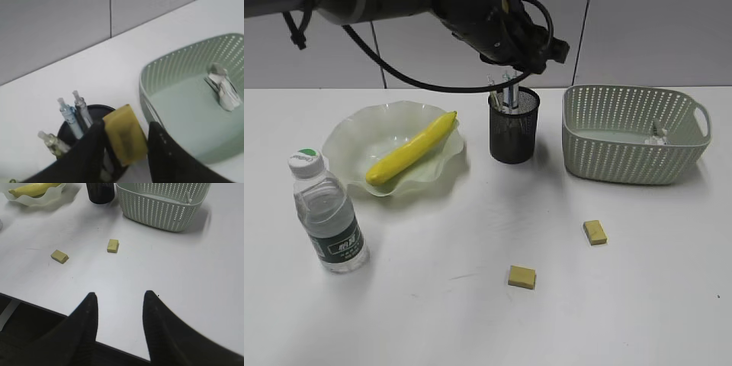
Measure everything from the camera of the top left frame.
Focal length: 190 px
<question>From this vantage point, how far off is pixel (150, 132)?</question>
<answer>I'd say 10.5 centimetres.</answer>
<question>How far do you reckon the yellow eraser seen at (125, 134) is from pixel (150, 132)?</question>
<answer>1.5 centimetres</answer>
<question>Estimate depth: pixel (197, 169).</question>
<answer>It's about 6.9 centimetres away.</answer>
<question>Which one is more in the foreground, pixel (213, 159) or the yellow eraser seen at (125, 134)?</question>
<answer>Closer: the yellow eraser seen at (125, 134)</answer>
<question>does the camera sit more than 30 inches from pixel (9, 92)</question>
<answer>no</answer>
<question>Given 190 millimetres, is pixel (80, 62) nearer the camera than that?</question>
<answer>no</answer>
